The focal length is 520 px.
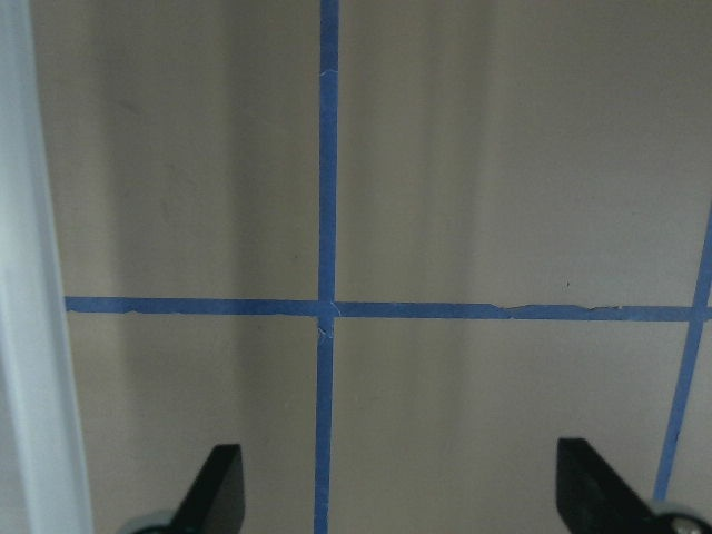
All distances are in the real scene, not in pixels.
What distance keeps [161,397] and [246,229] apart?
123 mm

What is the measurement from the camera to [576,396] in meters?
0.343

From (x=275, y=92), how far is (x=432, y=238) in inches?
4.81

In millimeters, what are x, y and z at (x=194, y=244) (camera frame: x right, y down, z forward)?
(-96, -13, 304)

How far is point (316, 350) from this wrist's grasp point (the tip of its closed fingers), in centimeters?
16.9

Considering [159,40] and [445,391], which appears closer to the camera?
[159,40]

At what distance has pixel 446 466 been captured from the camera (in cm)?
35.2

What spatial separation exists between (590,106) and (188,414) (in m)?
0.307

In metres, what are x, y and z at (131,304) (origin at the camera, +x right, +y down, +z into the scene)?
(-0.136, 0.022, 0.311)

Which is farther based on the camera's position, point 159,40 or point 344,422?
point 344,422

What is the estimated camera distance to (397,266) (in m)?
0.314

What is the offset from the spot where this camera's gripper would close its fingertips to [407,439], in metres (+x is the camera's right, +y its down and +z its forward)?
(0.021, 0.058, 0.185)

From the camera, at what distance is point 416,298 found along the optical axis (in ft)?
1.048

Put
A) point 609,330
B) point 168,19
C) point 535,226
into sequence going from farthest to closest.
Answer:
point 609,330, point 535,226, point 168,19

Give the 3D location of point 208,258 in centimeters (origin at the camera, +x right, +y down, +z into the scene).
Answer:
(-8.9, -0.5, 30.6)

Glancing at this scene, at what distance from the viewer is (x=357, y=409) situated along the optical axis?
33.7cm

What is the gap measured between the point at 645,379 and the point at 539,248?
121 mm

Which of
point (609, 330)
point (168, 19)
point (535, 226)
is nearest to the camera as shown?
point (168, 19)

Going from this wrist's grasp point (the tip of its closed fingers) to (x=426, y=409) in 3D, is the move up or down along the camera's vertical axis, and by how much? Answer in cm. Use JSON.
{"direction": "down", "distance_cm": 3.6}

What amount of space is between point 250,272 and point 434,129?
0.136 m

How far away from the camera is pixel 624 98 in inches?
11.60

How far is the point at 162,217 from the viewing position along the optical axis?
29.9cm

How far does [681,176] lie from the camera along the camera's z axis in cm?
30.8

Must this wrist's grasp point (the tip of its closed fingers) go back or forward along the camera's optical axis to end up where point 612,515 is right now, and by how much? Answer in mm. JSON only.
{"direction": "back", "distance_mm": 47}

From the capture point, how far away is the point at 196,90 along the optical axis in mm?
282

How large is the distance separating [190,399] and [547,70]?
291 mm

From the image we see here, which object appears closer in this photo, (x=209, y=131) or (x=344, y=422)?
(x=209, y=131)
